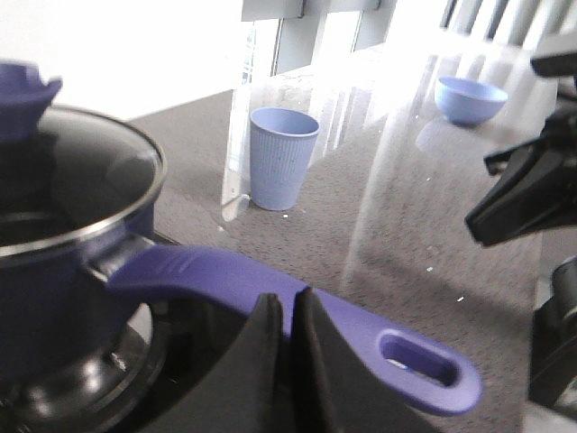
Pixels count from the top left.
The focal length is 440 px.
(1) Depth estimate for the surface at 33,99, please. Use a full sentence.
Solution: Measured from the camera, the surface at 33,99 is 22.3 cm away.
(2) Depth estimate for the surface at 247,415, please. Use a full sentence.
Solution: Measured from the camera, the surface at 247,415 is 5.7 cm away.
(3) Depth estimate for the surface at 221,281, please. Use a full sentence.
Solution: Measured from the camera, the surface at 221,281 is 19.1 cm away.
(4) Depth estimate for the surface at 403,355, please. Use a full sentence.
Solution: Measured from the camera, the surface at 403,355 is 17.8 cm away.
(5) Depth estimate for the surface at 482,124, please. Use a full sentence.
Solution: Measured from the camera, the surface at 482,124 is 96.0 cm away.
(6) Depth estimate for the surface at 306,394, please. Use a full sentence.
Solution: Measured from the camera, the surface at 306,394 is 7.2 cm away.
